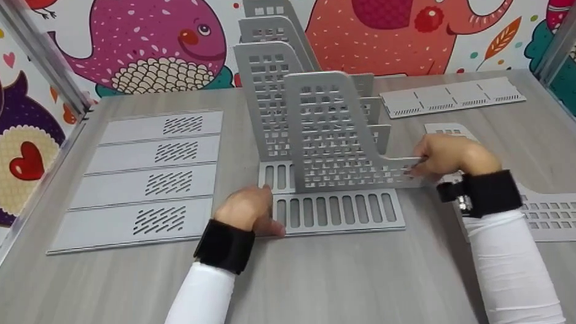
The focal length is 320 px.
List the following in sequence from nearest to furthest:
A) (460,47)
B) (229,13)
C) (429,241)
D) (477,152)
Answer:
(477,152)
(429,241)
(229,13)
(460,47)

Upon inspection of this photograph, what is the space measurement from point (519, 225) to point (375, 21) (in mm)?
496

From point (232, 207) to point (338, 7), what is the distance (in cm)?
48.4

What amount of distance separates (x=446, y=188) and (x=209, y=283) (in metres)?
0.36

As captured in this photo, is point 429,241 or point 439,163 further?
point 429,241

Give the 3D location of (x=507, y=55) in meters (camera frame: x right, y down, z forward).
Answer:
(0.559, -0.269, 0.763)

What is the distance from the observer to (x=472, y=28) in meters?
0.69

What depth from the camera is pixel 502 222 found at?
0.41 meters

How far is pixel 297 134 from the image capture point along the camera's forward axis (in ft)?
1.57

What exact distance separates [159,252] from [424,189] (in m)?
0.48

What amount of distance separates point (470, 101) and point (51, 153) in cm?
99.0

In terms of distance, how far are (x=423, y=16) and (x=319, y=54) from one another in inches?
9.70

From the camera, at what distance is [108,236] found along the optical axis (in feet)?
1.92

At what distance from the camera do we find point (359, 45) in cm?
73.6

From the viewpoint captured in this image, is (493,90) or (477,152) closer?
(477,152)

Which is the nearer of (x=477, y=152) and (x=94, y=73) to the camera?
(x=477, y=152)

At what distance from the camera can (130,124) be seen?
752mm

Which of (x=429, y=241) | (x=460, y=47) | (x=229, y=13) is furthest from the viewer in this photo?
(x=460, y=47)

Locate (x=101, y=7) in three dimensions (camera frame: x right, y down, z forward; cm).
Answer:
(-38.9, -32.3, 66.5)

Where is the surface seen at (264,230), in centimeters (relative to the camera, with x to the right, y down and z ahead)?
(-3.6, 10.7, 52.2)

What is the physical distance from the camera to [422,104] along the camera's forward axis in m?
0.72

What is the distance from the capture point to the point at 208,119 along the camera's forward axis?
752mm

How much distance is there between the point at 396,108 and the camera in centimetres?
71.4
